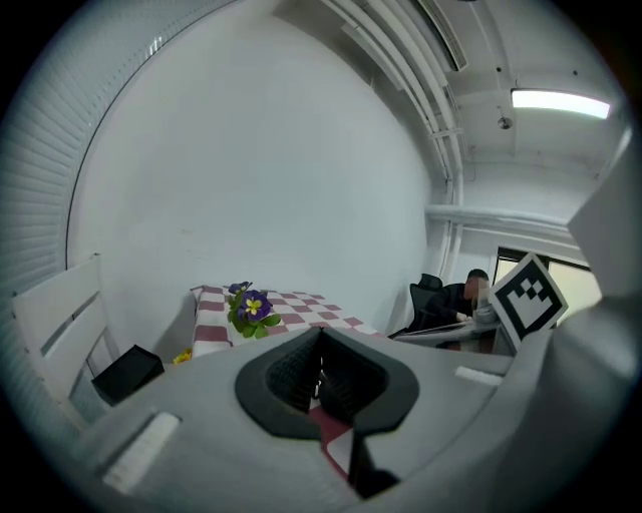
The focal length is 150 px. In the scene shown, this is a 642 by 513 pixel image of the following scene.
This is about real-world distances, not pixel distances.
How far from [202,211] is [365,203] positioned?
100.9cm

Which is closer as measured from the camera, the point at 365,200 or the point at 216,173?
the point at 216,173

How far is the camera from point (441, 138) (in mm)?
1239

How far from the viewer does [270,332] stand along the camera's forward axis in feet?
1.278

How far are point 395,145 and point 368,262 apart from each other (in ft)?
3.926

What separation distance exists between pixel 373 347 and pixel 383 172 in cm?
141.5

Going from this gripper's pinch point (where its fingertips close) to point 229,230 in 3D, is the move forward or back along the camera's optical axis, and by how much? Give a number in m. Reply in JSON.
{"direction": "forward", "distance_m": 0.476}

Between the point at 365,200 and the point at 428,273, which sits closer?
the point at 365,200

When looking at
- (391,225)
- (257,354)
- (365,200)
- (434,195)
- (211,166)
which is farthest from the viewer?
(434,195)

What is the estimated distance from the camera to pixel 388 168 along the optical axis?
3.893 ft

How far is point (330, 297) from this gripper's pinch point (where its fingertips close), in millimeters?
935

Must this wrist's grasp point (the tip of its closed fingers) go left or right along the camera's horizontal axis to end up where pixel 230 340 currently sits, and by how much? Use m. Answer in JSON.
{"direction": "left", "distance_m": 0.227}

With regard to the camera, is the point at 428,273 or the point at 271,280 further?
the point at 428,273

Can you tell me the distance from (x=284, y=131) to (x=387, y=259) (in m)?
1.310

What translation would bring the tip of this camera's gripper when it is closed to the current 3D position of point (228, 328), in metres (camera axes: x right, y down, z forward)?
(-0.258, 0.142, 0.237)

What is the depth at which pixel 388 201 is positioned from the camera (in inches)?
49.39

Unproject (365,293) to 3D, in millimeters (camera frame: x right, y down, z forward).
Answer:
(386, 329, 1270)

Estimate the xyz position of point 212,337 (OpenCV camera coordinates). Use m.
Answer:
(-0.259, 0.194, 0.288)

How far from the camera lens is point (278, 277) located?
2.491 feet

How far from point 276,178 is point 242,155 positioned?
18.8 centimetres

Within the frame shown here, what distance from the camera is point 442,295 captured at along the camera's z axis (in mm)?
1089

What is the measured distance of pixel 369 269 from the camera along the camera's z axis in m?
1.239

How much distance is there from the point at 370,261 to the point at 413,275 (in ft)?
3.850

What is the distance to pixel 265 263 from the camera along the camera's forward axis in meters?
0.706

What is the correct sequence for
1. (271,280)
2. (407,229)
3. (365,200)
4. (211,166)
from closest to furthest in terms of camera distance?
(211,166) < (271,280) < (365,200) < (407,229)

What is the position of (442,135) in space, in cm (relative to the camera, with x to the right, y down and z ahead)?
(138.6, -137.2, 117.1)

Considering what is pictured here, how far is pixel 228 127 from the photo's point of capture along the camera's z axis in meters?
0.478
